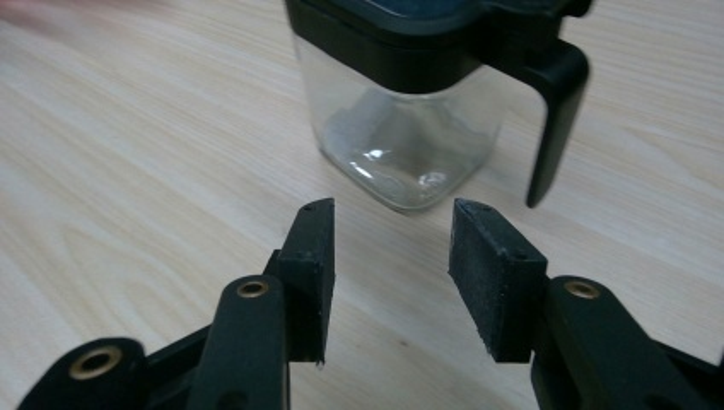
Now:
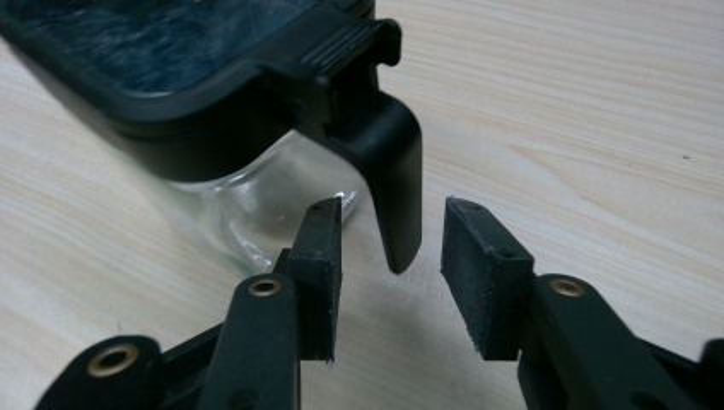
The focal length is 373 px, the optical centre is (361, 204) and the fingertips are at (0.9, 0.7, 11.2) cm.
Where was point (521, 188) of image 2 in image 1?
[633, 163]
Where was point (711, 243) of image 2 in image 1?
out of view
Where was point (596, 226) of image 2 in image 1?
[709, 202]
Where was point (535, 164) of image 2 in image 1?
[647, 144]
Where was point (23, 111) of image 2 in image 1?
[197, 66]
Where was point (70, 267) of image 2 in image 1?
[244, 183]
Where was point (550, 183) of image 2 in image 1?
[661, 161]
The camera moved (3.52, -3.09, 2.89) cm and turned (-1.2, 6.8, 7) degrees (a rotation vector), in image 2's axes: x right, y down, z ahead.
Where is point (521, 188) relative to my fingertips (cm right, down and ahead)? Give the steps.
In image 1: (633, 163)
Lens distortion: small
Without the rotation = (633, 163) rotated by (1.2, -6.8, -7) degrees = (564, 130)
Parallax in y = 130 - 188 = -58 px
Pixels from centre = 130 - 204 = -74 px
Depth = (focal length · move down - pixels from centre · move ahead) / parallax = (373 · (-3.09) - (-74) · 2.89) / (-58) = (-1152.57 - (-213.86)) / (-58) = -938.71 / (-58) = 16.2 cm
Right of the camera = (x - centre x) · depth / focal length = (521 - 361) · 16.2 / 373 = 6.9 cm
Down from the camera = (y - centre y) · depth / focal length = (188 - 204) · 16.2 / 373 = -0.7 cm
Offset = (right, down, depth) - fingertips = (6.9, -0.7, 16.2) - (0.9, 0.7, 11.2) = (6.0, -1.4, 5.0) cm
Between the fingers? no
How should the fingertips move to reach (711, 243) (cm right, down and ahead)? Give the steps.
In image 1: out of view, so can't triangulate
Estimated depth ≈ 14.2 cm
Right of the camera ≈ 13.5 cm
Down from the camera ≈ 1.5 cm
Offset = (right, down, depth) - fingertips = (13.5, 1.5, 14.2) - (0.9, 0.7, 11.2) = (12.6, 0.8, 3.0) cm
Between the fingers? no
